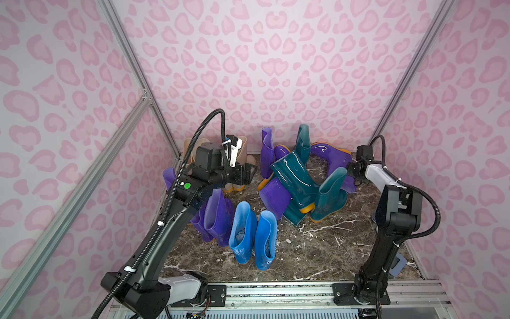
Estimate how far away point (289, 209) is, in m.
0.965
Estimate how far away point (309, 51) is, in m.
0.848
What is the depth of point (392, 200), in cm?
54.9
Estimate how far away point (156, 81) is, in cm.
92.4
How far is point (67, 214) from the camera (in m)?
0.539
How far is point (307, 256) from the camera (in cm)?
84.7
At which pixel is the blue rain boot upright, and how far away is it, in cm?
(241, 240), 61.6 cm
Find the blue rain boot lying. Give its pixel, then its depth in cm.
(267, 227), 66.6 cm
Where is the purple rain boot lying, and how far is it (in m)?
(270, 154), 0.907 m
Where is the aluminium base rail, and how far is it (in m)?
(432, 294), 0.766 m
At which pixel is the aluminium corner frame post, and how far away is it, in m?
(60, 222), 0.524 m
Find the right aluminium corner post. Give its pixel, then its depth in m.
(433, 28), 0.747 m
